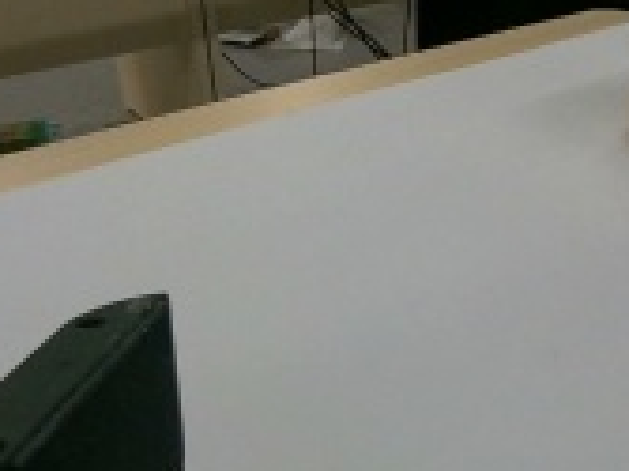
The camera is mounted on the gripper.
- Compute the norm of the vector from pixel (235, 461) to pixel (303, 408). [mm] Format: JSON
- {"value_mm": 30}
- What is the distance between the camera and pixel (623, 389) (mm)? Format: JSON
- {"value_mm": 265}
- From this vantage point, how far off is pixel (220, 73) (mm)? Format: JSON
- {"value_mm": 1873}
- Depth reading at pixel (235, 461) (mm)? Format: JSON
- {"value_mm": 250}
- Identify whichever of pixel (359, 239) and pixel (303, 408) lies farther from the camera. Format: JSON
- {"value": "pixel (359, 239)"}
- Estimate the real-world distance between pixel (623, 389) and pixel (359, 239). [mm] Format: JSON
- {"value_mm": 138}
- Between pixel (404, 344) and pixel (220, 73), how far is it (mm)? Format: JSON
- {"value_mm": 1644}
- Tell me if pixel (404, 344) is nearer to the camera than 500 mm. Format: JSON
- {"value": true}
